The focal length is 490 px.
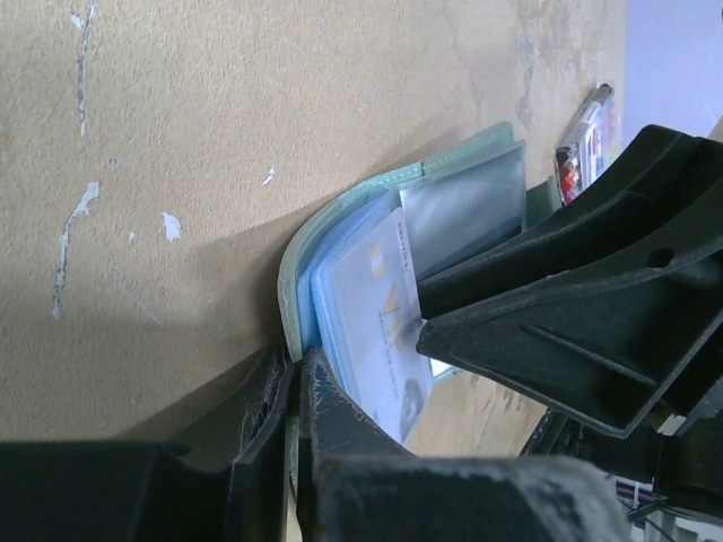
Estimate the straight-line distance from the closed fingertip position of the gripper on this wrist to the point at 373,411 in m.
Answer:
0.040

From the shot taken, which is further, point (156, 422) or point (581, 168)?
point (581, 168)

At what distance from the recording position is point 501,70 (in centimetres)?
28.2

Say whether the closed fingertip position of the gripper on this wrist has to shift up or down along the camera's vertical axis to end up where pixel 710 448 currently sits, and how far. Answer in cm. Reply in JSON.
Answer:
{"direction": "down", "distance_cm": 10.8}

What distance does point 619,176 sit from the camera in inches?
7.67

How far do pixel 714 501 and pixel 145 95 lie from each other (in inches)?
17.84

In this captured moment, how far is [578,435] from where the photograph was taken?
43.6cm

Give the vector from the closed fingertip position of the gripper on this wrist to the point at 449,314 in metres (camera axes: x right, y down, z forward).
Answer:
(0.050, -0.011, 0.027)

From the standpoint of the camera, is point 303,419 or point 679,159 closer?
point 303,419

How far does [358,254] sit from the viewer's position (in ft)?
0.523

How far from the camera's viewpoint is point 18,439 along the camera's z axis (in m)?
0.094

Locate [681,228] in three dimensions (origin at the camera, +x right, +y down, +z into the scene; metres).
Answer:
(0.100, -0.013, 0.159)

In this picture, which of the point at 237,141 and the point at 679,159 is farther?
the point at 679,159

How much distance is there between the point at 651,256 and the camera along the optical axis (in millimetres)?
160

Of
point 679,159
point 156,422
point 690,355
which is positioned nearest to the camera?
point 156,422

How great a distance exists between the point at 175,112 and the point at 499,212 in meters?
0.155

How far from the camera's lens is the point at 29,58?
8.9 centimetres

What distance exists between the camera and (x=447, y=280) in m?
0.196

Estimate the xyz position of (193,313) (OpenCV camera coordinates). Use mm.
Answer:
(-44, 11, 125)

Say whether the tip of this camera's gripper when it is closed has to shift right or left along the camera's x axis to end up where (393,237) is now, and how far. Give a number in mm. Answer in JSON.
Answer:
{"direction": "right", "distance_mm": 31}

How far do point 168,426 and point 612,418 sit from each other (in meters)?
0.151

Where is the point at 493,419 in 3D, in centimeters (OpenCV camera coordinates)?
(8.5, 9.6, 32.1)

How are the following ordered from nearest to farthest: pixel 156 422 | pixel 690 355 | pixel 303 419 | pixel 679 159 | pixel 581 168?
pixel 303 419
pixel 156 422
pixel 690 355
pixel 679 159
pixel 581 168

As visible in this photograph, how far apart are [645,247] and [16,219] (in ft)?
0.573

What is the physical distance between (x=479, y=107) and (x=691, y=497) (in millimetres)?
336

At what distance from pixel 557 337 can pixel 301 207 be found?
0.099m

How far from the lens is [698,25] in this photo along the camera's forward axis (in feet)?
1.831
